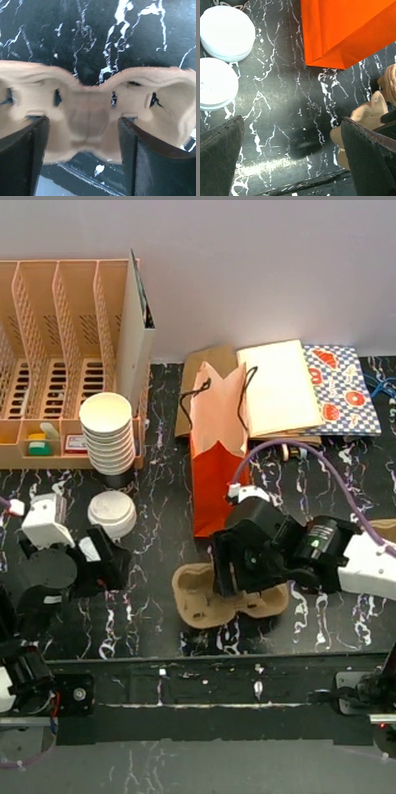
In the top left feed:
The pulp carrier seen at (171, 94) lies at roughly 16.8 cm from the camera.
The distance from the camera to the surface at (163, 128) comes out to 17.5 cm.
The estimated depth of the surface at (159, 29) from the camera is 20.2 cm.
The distance of the surface at (53, 117) from the pulp carrier seen at (171, 94) is about 11.2 cm.
Straight-line distance, the surface at (164, 59) to the surface at (159, 29): 3.4 cm.
The camera sees the surface at (53, 117) at a depth of 16.0 cm.
Measured point to point, the surface at (102, 71) and the surface at (163, 128) are 10.6 cm apart.
